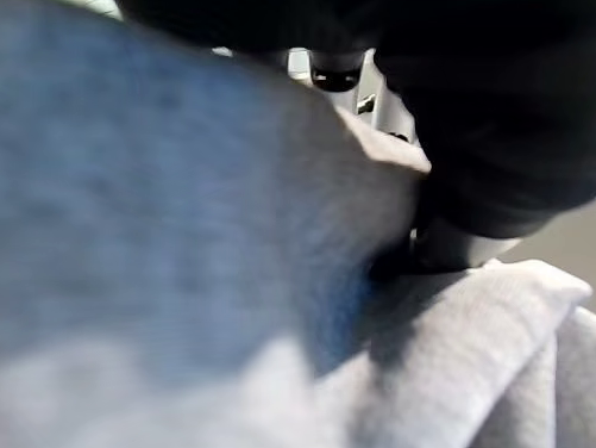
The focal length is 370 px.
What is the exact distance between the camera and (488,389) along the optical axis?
7.2 centimetres

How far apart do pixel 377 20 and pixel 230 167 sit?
3.4 cm

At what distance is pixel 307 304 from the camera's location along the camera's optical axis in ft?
0.238

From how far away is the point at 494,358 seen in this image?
0.077 m

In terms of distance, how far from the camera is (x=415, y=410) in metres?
0.068

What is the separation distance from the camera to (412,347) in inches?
3.09

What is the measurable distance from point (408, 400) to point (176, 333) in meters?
0.046

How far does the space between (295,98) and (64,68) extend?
0.114 ft

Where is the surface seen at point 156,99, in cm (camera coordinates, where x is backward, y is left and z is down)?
(-5.3, 1.9, -1.7)

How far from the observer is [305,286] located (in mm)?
73

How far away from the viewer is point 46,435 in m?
0.045

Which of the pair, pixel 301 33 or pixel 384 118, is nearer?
pixel 301 33

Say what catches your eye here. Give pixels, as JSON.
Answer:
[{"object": "garment", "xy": [112, 230]}]

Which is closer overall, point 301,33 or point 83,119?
point 83,119

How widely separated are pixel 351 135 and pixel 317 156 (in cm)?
1.2

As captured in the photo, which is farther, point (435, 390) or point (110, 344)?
point (435, 390)

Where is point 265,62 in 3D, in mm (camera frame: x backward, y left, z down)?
(-79, 7, -33)

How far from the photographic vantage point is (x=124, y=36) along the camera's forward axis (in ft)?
0.167
